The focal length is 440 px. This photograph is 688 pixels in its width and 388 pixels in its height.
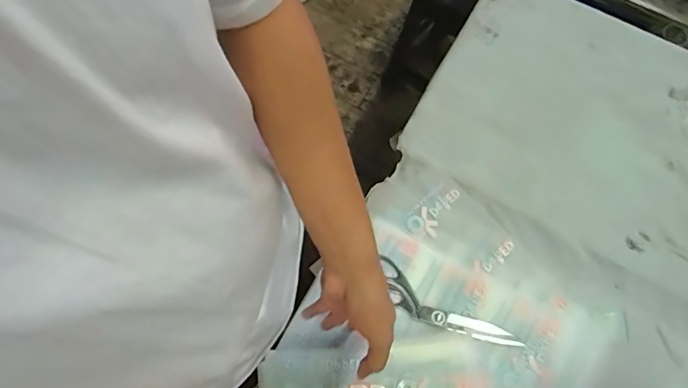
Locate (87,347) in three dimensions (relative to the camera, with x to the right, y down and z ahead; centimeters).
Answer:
(-13.5, 8.1, 23.1)

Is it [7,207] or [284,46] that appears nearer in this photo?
[7,207]

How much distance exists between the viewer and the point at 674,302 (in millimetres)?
585

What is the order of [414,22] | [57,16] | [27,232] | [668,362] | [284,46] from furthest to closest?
[414,22] → [668,362] → [284,46] → [27,232] → [57,16]

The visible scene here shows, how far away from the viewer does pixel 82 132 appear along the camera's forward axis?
7.70 inches

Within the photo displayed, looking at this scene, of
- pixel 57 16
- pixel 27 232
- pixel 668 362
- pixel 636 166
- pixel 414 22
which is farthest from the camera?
pixel 414 22

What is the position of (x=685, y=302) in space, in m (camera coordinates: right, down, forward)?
(0.460, 0.146, 0.585)

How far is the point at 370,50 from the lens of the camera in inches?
65.63

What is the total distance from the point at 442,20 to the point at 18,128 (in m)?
1.217

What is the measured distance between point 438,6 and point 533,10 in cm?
52.5

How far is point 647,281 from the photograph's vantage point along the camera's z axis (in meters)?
0.597

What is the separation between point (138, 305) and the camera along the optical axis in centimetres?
24.7

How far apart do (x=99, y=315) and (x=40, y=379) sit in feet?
0.128

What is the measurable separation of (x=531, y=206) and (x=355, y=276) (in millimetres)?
351

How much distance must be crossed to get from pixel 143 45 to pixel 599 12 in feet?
2.625

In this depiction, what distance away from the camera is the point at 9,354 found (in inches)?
7.60

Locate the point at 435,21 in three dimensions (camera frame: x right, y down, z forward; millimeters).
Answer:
(263, -492, 1253)

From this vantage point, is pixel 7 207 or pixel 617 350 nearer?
pixel 7 207

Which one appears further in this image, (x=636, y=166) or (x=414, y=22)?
(x=414, y=22)

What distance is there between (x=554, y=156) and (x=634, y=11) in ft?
1.065

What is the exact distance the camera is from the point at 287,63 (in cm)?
35.3

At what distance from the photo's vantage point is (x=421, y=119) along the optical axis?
673 mm

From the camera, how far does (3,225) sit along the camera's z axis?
0.181 m
